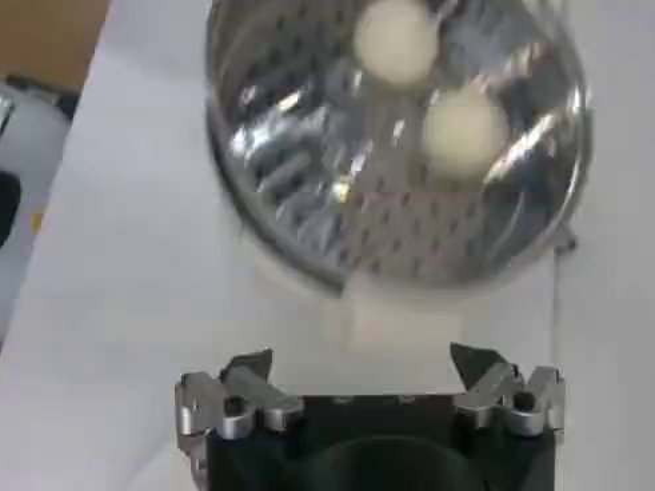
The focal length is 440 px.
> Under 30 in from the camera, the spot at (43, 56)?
no
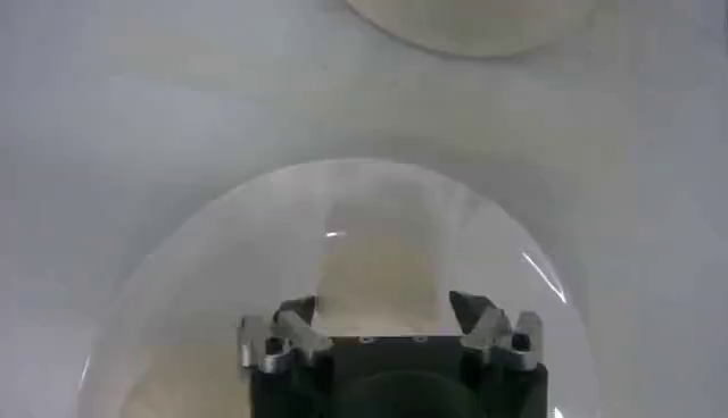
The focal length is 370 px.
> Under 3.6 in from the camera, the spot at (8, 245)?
no
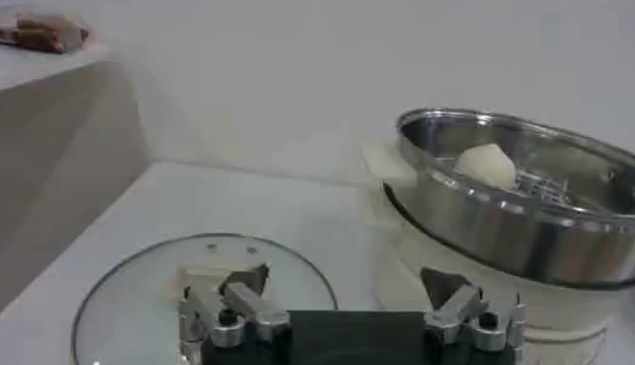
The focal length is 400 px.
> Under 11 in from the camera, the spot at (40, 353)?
no
